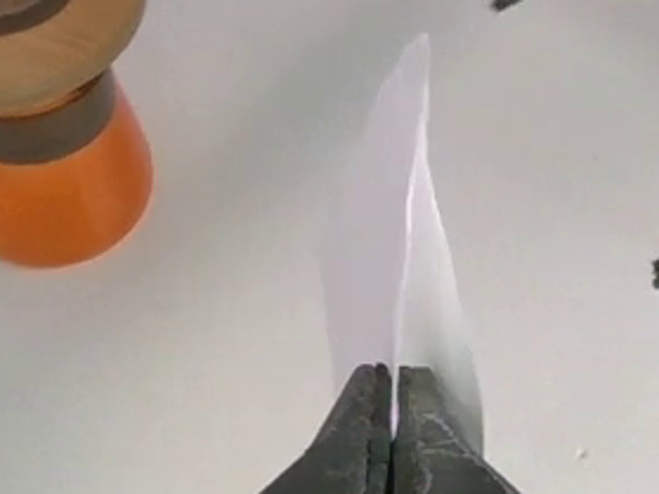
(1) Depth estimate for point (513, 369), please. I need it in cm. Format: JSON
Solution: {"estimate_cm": 45}
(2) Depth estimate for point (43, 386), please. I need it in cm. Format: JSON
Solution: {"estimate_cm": 42}
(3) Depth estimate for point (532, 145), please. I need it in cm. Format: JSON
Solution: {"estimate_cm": 50}
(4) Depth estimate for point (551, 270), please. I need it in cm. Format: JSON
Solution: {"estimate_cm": 47}
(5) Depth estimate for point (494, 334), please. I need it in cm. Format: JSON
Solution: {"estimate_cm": 46}
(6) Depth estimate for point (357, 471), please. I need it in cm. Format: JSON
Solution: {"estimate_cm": 10}
